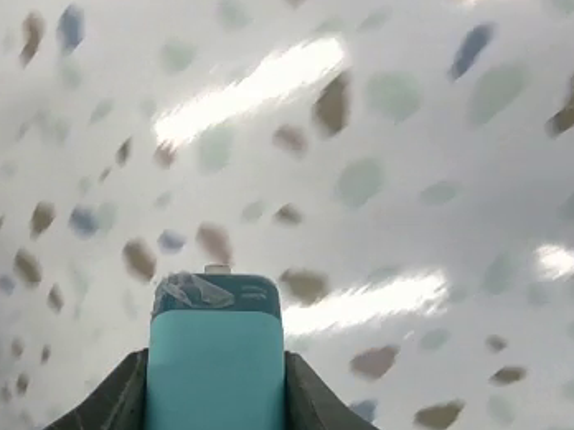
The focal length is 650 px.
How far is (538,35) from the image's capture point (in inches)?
7.79

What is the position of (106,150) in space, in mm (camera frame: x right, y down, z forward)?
(-76, -27, 271)

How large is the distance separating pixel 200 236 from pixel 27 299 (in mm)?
115

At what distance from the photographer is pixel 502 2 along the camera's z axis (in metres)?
0.200

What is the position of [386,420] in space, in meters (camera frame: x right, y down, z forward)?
(0.039, 0.080, 0.250)

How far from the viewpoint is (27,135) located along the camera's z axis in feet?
0.940

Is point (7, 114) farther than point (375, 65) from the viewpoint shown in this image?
Yes

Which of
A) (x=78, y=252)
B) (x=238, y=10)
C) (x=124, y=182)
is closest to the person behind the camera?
(x=238, y=10)

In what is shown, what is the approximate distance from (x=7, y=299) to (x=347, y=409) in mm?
267

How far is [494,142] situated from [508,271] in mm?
42

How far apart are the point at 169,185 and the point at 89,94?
5.0 centimetres

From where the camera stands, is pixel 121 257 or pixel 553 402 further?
pixel 121 257

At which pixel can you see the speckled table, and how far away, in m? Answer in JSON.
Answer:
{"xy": [474, 134], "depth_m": 0.211}

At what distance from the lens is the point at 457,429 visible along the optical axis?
0.785 ft

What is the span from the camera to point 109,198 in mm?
277

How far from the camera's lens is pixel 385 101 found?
0.220 m

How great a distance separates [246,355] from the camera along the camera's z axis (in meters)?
0.125

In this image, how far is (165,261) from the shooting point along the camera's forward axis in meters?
0.274
